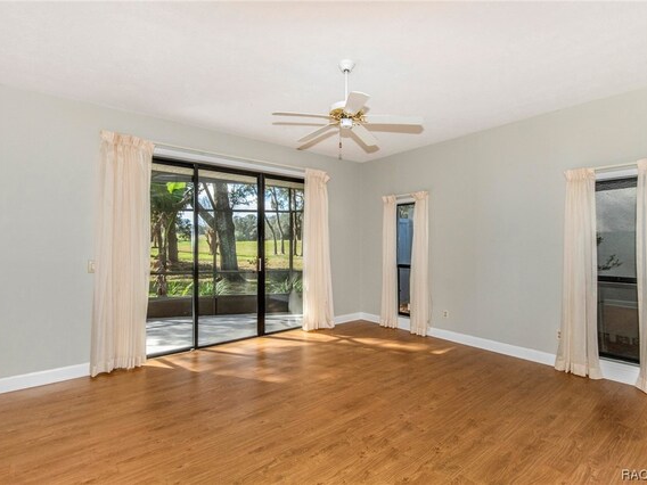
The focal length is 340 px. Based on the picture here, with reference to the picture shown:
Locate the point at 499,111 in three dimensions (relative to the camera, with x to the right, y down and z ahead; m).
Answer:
(2.07, -1.55, 3.90)

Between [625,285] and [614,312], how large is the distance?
1.11 feet

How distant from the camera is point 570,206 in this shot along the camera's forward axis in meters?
3.66

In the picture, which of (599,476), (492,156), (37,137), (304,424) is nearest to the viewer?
(599,476)

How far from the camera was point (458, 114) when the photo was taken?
13.2 feet

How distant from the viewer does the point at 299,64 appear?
9.63ft

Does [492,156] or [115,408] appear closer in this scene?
[115,408]

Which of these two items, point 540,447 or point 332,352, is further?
point 332,352

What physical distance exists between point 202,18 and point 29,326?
11.1 ft

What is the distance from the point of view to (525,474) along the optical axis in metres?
2.06

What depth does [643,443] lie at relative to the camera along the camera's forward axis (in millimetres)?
2343

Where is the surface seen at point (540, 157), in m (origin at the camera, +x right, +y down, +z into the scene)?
(2.65, -1.04, 4.03)

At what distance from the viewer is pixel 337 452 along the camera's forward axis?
2324 millimetres

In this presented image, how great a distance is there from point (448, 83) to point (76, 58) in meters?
3.29

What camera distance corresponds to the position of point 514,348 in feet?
13.9

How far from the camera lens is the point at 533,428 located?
2561 mm

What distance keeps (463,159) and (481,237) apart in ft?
3.83

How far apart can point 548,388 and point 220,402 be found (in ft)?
10.3

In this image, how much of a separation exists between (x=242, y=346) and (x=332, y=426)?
244cm

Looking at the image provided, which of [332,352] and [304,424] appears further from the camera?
[332,352]

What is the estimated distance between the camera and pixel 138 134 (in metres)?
4.15

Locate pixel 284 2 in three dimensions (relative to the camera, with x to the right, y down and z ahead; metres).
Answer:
(-0.25, -1.55, 2.19)

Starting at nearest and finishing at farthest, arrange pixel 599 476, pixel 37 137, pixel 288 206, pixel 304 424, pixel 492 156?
pixel 599 476 < pixel 304 424 < pixel 37 137 < pixel 492 156 < pixel 288 206
